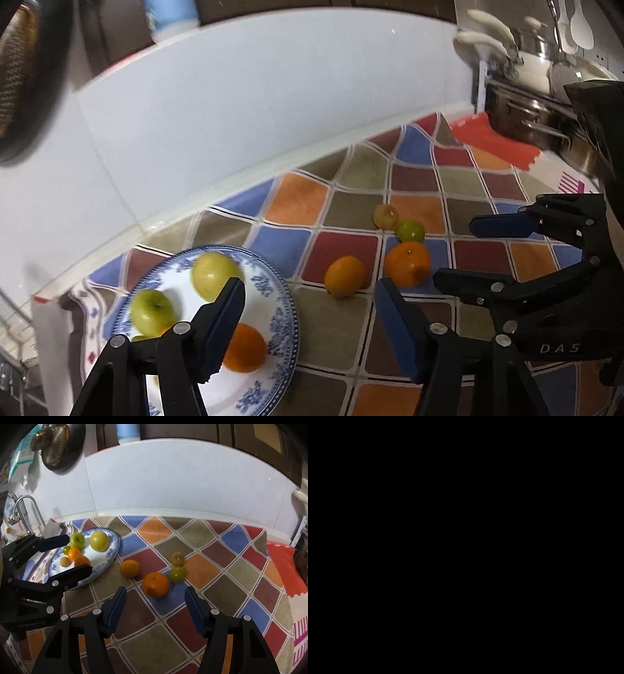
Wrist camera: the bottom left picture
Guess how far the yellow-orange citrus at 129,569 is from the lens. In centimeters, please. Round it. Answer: About 20 centimeters
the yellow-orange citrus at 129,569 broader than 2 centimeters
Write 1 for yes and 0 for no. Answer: 1
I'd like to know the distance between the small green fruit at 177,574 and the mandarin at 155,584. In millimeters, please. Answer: About 44 millimeters
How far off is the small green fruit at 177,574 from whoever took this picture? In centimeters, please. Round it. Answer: About 19 centimeters
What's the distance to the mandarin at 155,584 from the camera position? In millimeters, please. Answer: About 168 millimeters
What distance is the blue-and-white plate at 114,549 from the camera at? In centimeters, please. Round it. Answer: About 26 centimeters
